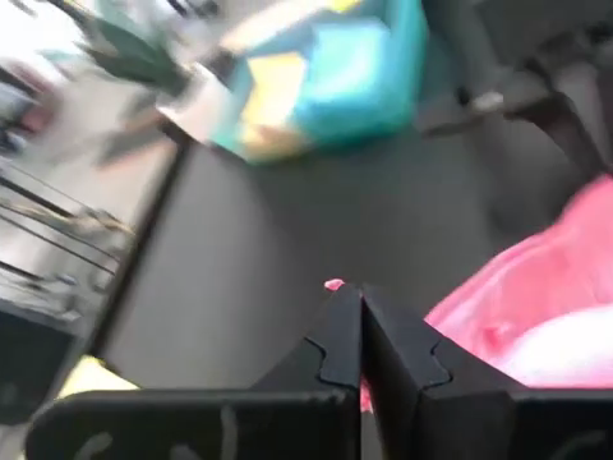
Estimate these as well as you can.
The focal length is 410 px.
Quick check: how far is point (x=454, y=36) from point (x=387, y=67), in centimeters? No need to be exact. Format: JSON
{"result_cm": 10}

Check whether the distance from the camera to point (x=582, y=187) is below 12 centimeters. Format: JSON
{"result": false}

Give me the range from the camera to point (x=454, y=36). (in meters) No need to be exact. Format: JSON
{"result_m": 0.45}

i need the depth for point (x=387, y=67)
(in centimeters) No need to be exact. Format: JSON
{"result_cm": 42}

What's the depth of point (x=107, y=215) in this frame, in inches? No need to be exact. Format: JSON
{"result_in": 113}

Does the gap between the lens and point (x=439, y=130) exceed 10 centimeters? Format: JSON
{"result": true}

